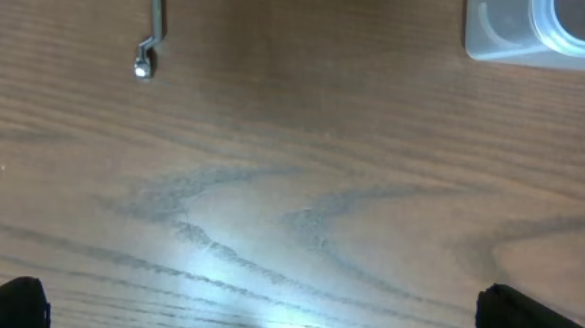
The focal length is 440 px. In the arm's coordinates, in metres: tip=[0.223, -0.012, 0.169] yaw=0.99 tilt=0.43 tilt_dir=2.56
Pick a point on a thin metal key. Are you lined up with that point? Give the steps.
Thin metal key: at (143, 70)
Going straight down, the gripper lands at: (261, 196)
Gap right in the image: about -0.073 m
Gap up in the image: about 0.077 m
Image right, in the arm's axes = (cos(yaw), sin(yaw)) = (cos(0.99), sin(0.99)) = (0.549, 0.836)
Image up, in the arm's axes = (-sin(yaw), cos(yaw)) = (-0.836, 0.549)
Move = gap right * image right + gap up * image up = -0.073 * (0.549, 0.836) + 0.077 * (-0.836, 0.549) = (-0.104, -0.019) m
New position = tip + move = (0.223, -0.012) + (-0.104, -0.019) = (0.119, -0.031) m
Distance to move = sqrt((-0.104)^2 + (-0.019)^2) = 0.106 m
Lined up (within 0.02 m)? 0.106 >= 0.02, so no
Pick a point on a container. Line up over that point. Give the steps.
Container: at (551, 19)
Going straight down, the gripper lands at: (261, 196)
Gap right in the image: about 0.113 m
Gap up in the image: about 0.085 m
Image right, in the arm's axes = (cos(yaw), sin(yaw)) = (cos(0.99), sin(0.99)) = (0.549, 0.836)
Image up, in the arm's axes = (-sin(yaw), cos(yaw)) = (-0.836, 0.549)
Move = gap right * image right + gap up * image up = 0.113 * (0.549, 0.836) + 0.085 * (-0.836, 0.549) = (-0.009, 0.141) m
New position = tip + move = (0.223, -0.012) + (-0.009, 0.141) = (0.214, 0.129) m
Distance to move = sqrt((-0.009)^2 + 0.141^2) = 0.141 m
Already lined up (within 0.02 m)? 0.141 >= 0.02, so no
